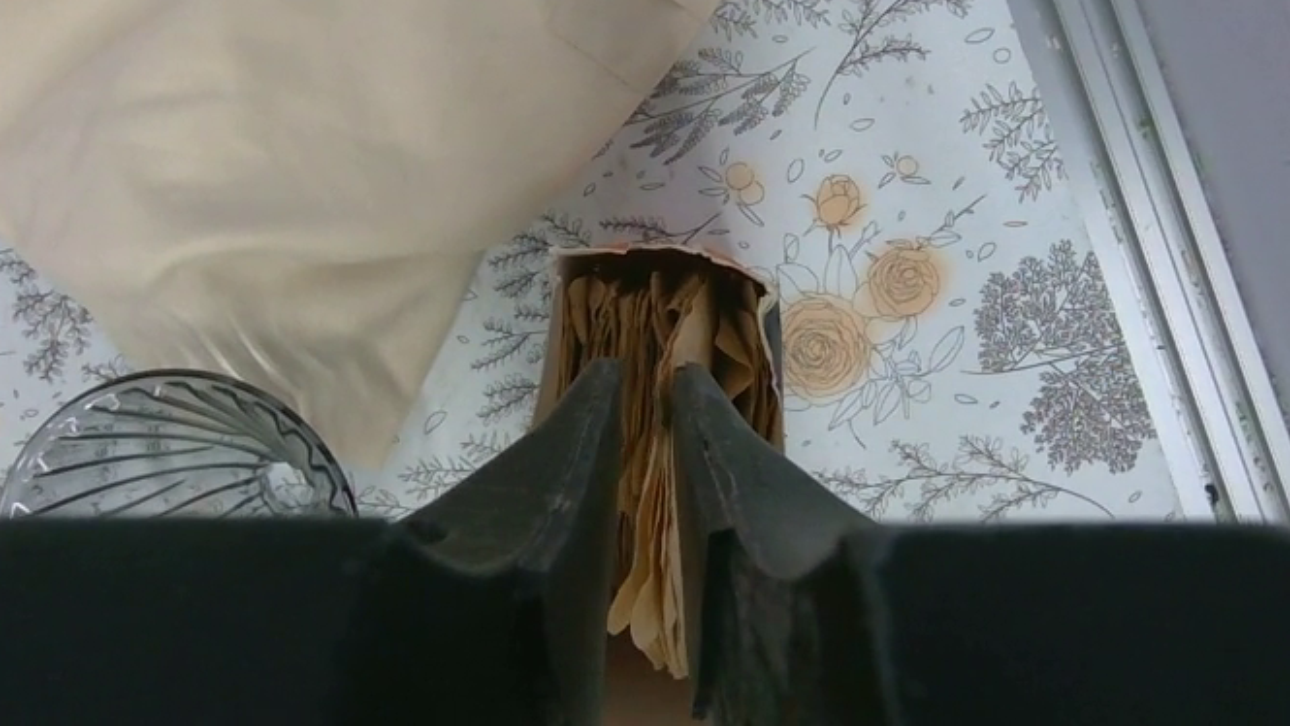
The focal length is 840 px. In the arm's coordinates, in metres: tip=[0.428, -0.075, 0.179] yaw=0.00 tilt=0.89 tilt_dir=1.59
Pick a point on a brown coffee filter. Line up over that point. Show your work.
Brown coffee filter: at (633, 323)
Spot straight below the gripper: (661, 328)
Gap right in the picture ~ -0.003 m
Gap up in the picture ~ 0.008 m
Picture right, in the arm's axes = (cos(yaw), sin(yaw)) = (cos(0.00), sin(0.00)) = (1.000, 0.000)
Picture up, in the arm's axes = (-sin(yaw), cos(yaw)) = (0.000, 1.000)
Move = gap right * picture right + gap up * picture up = -0.003 * (1.000, 0.000) + 0.008 * (0.000, 1.000) = (-0.003, 0.008) m
Goal = tip + move = (0.428, -0.075) + (-0.003, 0.008) = (0.425, -0.067) m
Distance to move = sqrt((-0.003)**2 + 0.008**2) = 0.009 m
Lined up already (within 0.02 m)? 0.009 < 0.02, so yes
